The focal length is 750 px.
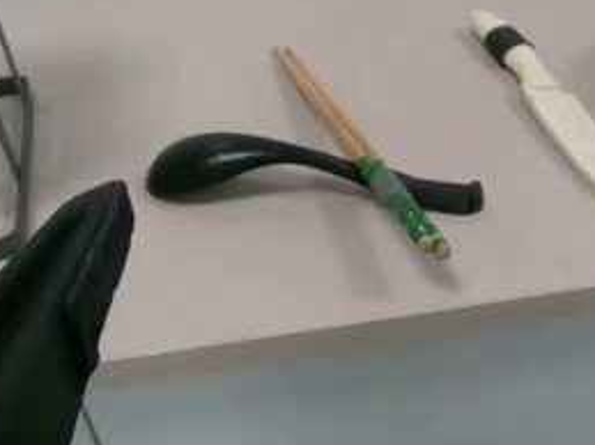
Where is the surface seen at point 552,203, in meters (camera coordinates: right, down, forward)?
(0.122, -0.009, 0.353)

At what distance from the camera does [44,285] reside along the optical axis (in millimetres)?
106

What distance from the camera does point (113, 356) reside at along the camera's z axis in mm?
299

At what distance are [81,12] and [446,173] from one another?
30.4 centimetres

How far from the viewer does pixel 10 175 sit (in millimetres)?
397

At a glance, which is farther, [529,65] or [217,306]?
[529,65]

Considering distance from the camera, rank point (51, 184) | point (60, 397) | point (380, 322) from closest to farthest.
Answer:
1. point (60, 397)
2. point (380, 322)
3. point (51, 184)

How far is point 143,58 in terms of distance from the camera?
1.599 ft

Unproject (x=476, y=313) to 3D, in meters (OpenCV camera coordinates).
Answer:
(0.074, 0.037, 0.305)

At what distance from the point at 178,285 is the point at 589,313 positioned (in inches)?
6.93

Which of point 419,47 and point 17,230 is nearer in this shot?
point 17,230

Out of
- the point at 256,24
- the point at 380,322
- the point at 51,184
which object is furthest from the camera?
the point at 256,24

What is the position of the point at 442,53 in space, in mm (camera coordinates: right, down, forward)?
(91, -106, 471)

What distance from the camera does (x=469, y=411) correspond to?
14.52 inches

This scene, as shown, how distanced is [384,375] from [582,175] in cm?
13.9

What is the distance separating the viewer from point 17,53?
501 mm

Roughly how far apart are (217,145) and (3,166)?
119 millimetres

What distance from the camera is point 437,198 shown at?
13.74 inches

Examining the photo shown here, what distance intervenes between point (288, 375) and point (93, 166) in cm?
15.3

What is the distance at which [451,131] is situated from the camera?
40.4cm

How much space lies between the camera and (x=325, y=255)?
0.334 metres

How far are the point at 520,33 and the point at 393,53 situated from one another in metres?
0.088
